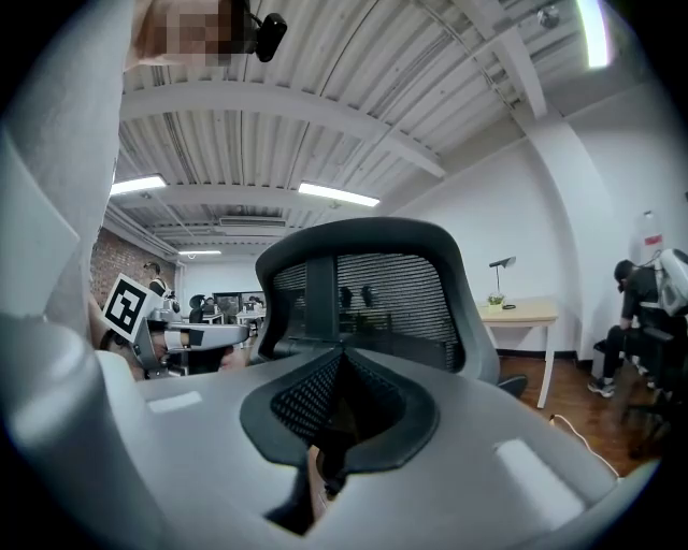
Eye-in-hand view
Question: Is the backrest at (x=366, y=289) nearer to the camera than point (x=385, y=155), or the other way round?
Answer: The backrest at (x=366, y=289) is closer.

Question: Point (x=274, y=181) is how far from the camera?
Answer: I'd say 92.5 inches.

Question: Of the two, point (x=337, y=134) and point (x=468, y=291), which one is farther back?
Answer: Farther: point (x=337, y=134)

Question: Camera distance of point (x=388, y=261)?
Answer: 6.4 inches or so.

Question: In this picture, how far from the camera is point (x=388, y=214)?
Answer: I'd estimate 127.6 inches.

